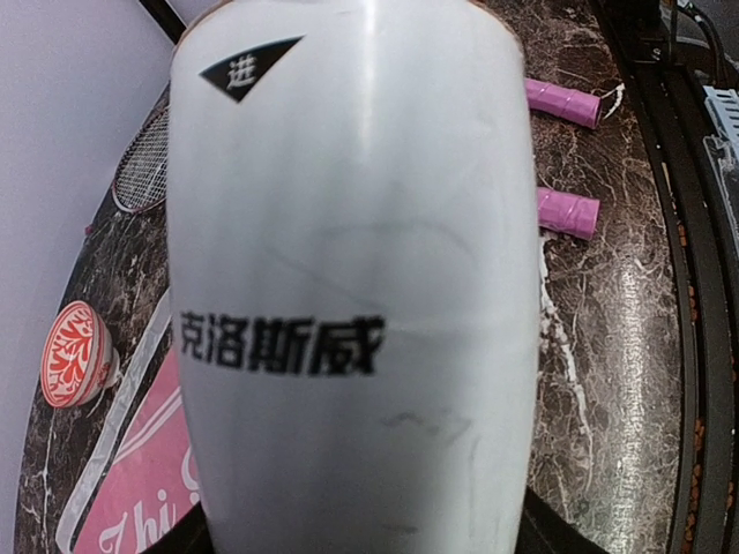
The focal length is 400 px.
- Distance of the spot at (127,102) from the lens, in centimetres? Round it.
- 59 cm
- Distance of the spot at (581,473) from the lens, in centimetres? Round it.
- 19 cm
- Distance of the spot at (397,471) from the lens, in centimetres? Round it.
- 5 cm
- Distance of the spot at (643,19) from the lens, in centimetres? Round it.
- 28 cm
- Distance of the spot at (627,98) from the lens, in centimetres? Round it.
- 28 cm
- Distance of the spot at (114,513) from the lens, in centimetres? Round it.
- 27 cm
